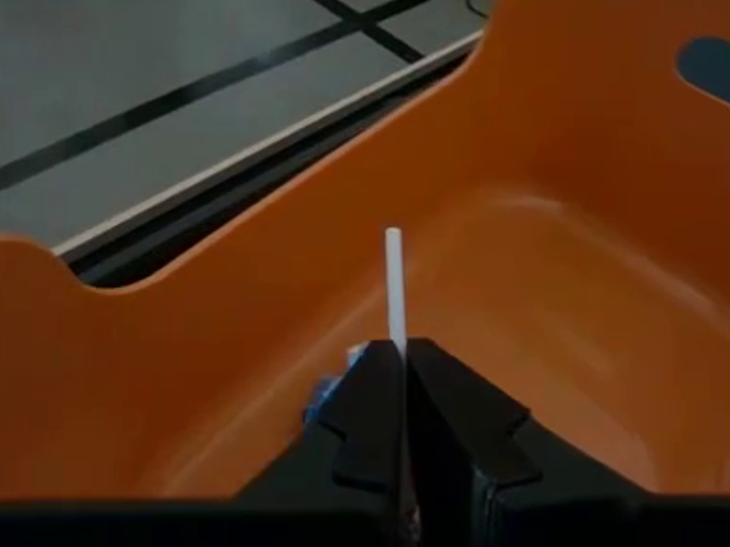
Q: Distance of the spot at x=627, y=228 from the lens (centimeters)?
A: 28.2
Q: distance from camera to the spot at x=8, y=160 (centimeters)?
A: 135.8
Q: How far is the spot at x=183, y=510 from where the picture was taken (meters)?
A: 0.035
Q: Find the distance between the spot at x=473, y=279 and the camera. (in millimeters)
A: 266
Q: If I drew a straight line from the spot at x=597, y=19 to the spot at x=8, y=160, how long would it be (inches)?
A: 57.2
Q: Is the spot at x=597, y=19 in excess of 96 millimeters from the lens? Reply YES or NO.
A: YES
